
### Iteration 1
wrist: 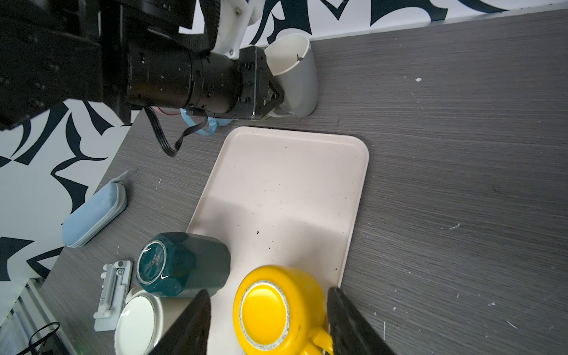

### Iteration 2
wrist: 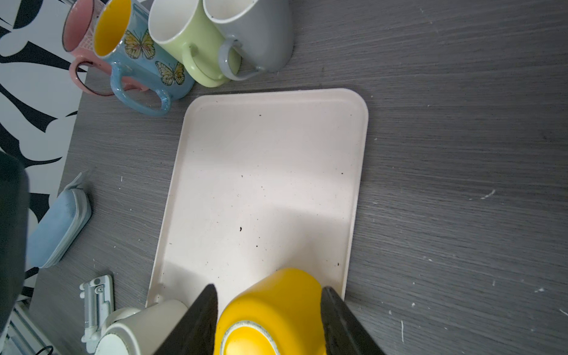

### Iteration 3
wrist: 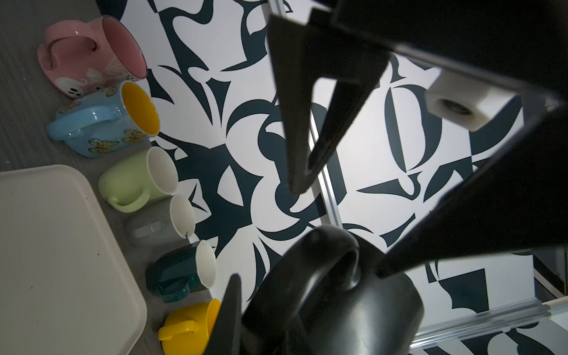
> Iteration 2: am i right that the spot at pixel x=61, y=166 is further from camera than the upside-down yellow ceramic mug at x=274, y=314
Yep.
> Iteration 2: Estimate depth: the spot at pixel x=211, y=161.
It's roughly 30.2 cm from the lens.
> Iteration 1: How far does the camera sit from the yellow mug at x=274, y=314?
Approximately 18.5 cm.
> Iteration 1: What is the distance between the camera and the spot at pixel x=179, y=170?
Somewhere near 44.7 cm.
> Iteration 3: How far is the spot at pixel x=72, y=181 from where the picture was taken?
The camera is 27.9 cm from the spot at pixel x=72, y=181.
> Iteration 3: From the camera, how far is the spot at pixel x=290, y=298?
That's 7.2 cm.
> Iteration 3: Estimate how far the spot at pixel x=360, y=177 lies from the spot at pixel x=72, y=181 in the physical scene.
Looks like 60.9 cm.
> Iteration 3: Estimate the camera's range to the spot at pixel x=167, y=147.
I'd estimate 54.4 cm.
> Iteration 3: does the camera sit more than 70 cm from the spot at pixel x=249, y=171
Nope.
